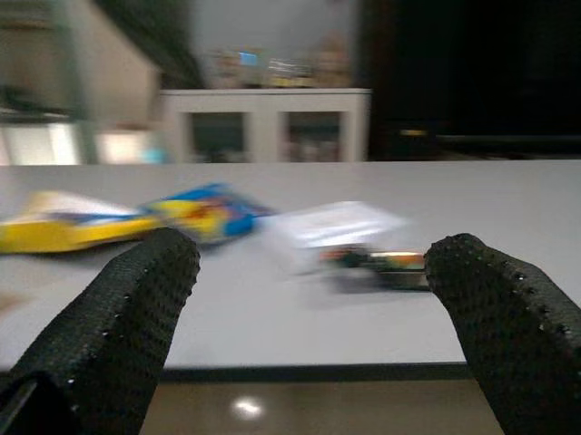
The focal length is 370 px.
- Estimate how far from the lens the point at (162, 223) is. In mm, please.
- around 446mm
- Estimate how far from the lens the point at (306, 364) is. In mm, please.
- around 254mm
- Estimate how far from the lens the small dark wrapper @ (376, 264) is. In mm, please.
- around 345mm
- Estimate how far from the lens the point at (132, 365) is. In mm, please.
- around 65mm
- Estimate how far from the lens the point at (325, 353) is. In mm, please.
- around 263mm
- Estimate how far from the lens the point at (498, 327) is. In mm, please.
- around 74mm
